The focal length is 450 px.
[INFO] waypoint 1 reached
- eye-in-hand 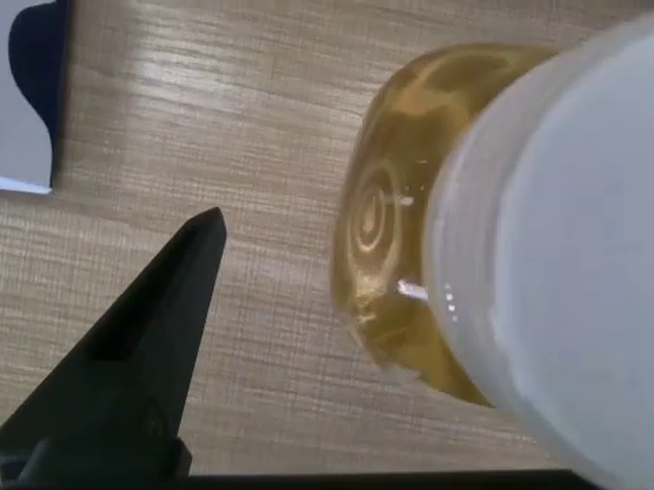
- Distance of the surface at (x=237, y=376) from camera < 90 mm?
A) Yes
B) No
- B
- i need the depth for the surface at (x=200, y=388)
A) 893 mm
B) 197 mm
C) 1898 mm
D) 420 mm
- B
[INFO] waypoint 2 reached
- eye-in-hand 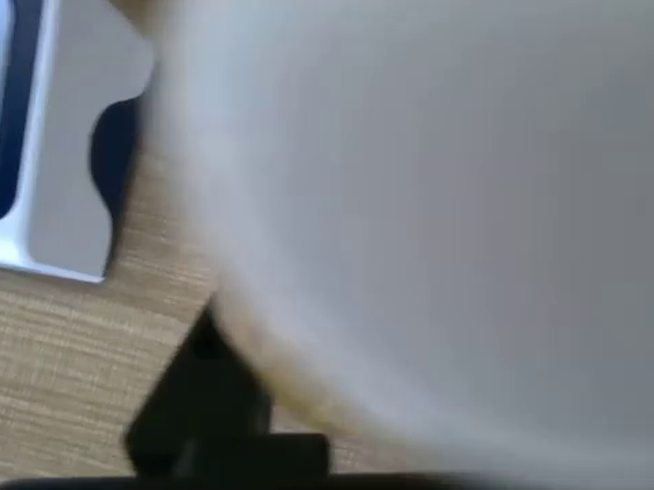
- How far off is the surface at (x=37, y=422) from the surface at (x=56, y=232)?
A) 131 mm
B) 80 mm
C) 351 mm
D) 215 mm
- B
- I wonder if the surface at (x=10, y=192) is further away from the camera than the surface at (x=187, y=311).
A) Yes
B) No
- B
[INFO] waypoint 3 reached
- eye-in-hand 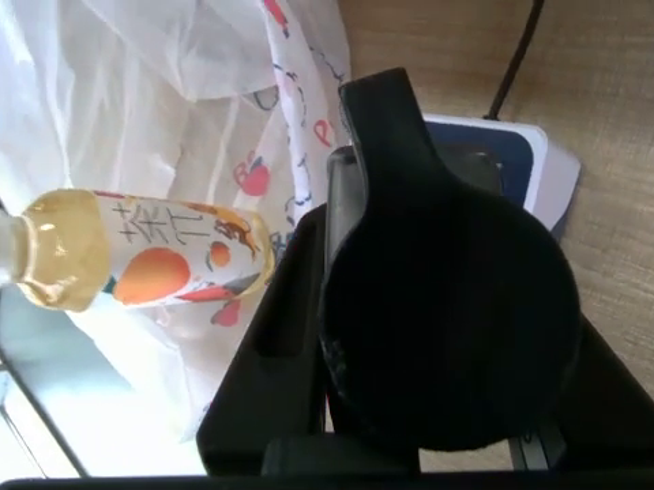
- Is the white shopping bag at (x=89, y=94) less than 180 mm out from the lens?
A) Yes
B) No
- B
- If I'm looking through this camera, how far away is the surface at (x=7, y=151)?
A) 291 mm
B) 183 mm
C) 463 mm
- A
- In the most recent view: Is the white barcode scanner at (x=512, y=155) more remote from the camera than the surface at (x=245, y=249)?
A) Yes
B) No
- B
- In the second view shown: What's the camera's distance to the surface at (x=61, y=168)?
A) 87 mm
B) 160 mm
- B
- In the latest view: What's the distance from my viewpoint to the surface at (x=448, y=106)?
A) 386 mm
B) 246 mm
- B
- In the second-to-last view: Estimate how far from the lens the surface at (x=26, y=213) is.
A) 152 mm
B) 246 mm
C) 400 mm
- A
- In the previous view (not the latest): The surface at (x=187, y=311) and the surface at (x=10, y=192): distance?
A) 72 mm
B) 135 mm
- A
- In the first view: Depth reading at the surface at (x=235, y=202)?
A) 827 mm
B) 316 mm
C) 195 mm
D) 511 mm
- C
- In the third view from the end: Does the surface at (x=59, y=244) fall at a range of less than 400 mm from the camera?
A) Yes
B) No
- A
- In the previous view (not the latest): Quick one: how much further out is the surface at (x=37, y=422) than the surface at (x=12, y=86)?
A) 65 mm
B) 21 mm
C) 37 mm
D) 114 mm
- C
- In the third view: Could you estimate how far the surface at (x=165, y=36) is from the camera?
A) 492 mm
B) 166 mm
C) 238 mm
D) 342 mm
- D
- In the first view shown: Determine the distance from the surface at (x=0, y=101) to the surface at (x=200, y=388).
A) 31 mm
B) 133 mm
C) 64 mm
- B
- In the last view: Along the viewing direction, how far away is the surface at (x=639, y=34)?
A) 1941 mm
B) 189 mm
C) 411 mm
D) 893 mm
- B
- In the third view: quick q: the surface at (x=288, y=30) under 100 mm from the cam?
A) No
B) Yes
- A
